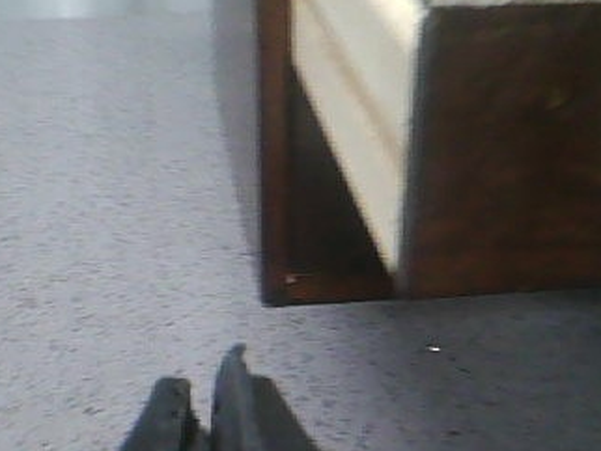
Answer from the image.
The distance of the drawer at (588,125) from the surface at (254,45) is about 177 millimeters.
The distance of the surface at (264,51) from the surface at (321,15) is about 53 millimeters.
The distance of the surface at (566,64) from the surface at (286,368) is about 205 millimeters.
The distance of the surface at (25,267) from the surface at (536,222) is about 287 millimeters.
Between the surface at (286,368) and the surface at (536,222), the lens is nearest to the surface at (536,222).
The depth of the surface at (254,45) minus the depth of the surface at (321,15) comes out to 53 millimeters.
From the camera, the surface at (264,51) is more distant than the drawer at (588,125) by 148 millimeters.
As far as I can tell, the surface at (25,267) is 431 millimeters from the camera.
